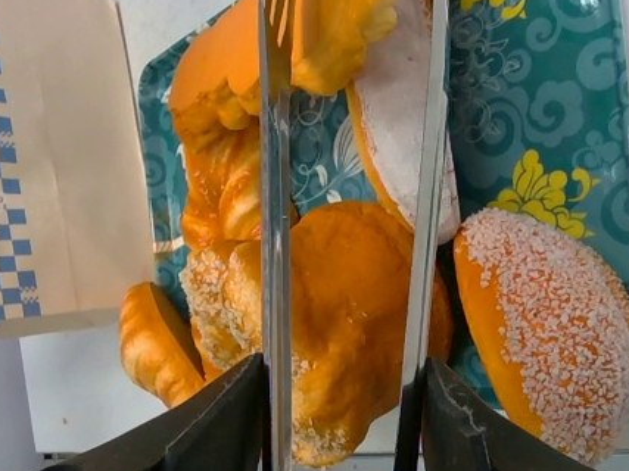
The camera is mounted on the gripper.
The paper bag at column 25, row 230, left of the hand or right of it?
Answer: Left.
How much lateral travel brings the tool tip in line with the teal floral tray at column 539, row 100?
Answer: Right 0.084 meters.
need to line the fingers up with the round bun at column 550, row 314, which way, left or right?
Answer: Right.
